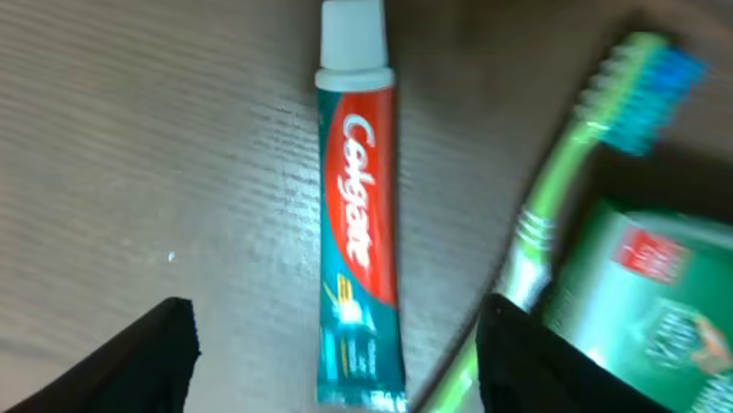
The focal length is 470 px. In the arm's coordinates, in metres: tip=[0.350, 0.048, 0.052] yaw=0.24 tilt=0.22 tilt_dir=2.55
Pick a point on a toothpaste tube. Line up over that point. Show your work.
Toothpaste tube: pixel (360, 364)
Where the gripper would land: (343, 225)
Offset right in the image ≈ 0.006 m
Offset up in the image ≈ -0.056 m
Image right, in the arm's axes = (cos(yaw), sin(yaw)) = (cos(0.24), sin(0.24)) = (0.971, 0.238)
Image up, in the arm's axes = (-sin(yaw), cos(yaw)) = (-0.238, 0.971)
Move = offset right · image right + offset up · image up = 0.006 · (0.971, 0.238) + (-0.056) · (-0.238, 0.971) = (0.019, -0.053) m
Goal = tip + move = (0.350, 0.048) + (0.019, -0.053) = (0.369, -0.005) m
Length of the move = √(0.019² + (-0.053)²) = 0.056 m
Lined up already (within 0.02 m)? 0.056 ≥ 0.02, so no
